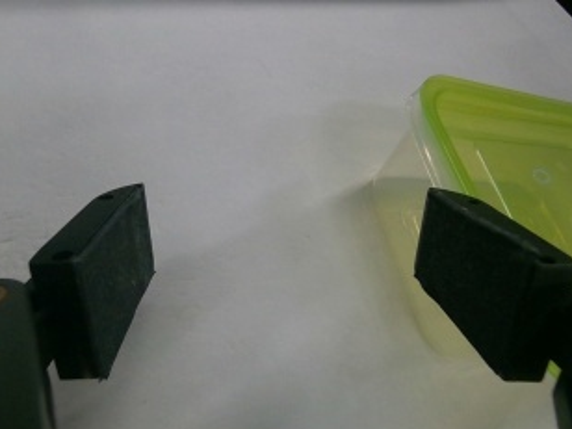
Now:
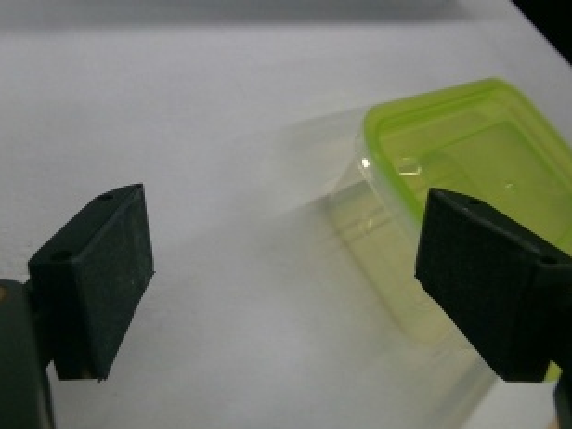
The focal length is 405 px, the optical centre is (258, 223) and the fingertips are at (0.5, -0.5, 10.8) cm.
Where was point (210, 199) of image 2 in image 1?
[240, 186]
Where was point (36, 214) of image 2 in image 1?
[52, 202]
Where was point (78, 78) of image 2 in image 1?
[94, 57]
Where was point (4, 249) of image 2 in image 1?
[18, 241]
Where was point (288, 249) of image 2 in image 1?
[329, 240]
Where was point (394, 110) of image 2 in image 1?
[456, 86]
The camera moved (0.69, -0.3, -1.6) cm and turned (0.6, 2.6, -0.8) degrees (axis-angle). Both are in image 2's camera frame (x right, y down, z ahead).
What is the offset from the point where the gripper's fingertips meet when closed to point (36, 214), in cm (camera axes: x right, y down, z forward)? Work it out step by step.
In image 1: (52, 202)
Lens distortion: small
Without the rotation = (52, 202) rotated by (-0.6, -2.6, 0.8) degrees = (29, 203)
Shift in y = 203 - 214 = -11 px
Pixels from centre = 203 - 223 = -20 px
Depth = (focal length * move down - pixels from centre * move ahead) / shift = (405 * (-0.3) - (-20) * (-1.6)) / (-11) = (-121.5 - 32) / (-11) = -153.5 / (-11) = 14.0 cm
Right of the camera = (x - centre x) * depth / focal length = (36 - 258) * 14.0 / 405 = -7.7 cm
Down from the camera = (y - centre y) * depth / focal length = (214 - 223) * 14.0 / 405 = -0.3 cm
Offset = (right, down, depth) - fingertips = (-7.7, -0.3, 14.0) - (0.5, -0.5, 10.8) = (-8.2, 0.2, 3.2) cm
Between the fingers? no
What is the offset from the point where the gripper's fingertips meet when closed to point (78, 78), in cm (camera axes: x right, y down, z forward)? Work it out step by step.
In image 1: (94, 57)
Lens distortion: small
Without the rotation = (94, 57) rotated by (-0.6, -2.6, 0.8) degrees = (75, 56)
Shift in y = 56 - 78 = -22 px
Pixels from centre = 56 - 223 = -167 px
Depth = (focal length * move down - pixels from centre * move ahead) / shift = (405 * (-0.3) - (-167) * (-1.6)) / (-22) = (-121.5 - 267.2) / (-22) = -388.7 / (-22) = 17.7 cm
Right of the camera = (x - centre x) * depth / focal length = (78 - 258) * 17.7 / 405 = -7.9 cm
Down from the camera = (y - centre y) * depth / focal length = (78 - 223) * 17.7 / 405 = -6.3 cm
Offset = (right, down, depth) - fingertips = (-7.9, -6.3, 17.7) - (0.5, -0.5, 10.8) = (-8.4, -5.8, 6.9) cm
Between the fingers? no
